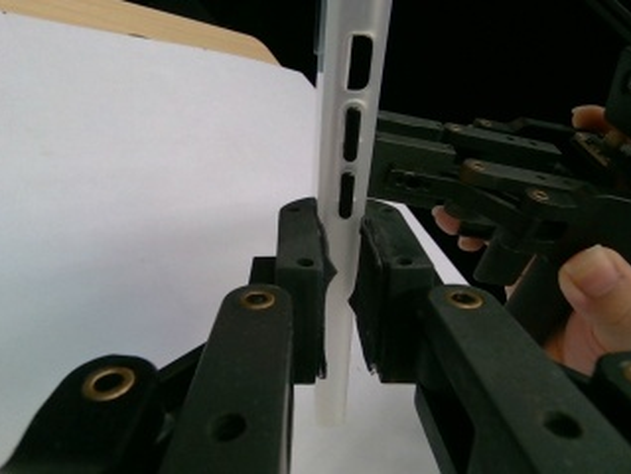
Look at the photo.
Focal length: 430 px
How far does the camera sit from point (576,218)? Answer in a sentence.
The distance between the lens and point (576,218) is 14.7 cm.

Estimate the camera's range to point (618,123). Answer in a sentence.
The estimated depth of point (618,123) from the camera is 17.8 cm.

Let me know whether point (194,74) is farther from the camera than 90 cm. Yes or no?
No.

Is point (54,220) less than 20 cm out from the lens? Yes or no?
No.

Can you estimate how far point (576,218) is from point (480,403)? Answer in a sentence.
In the real scene, point (480,403) and point (576,218) are separated by 11.8 cm, point to point.

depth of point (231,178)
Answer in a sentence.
The camera is separated from point (231,178) by 38.5 cm.

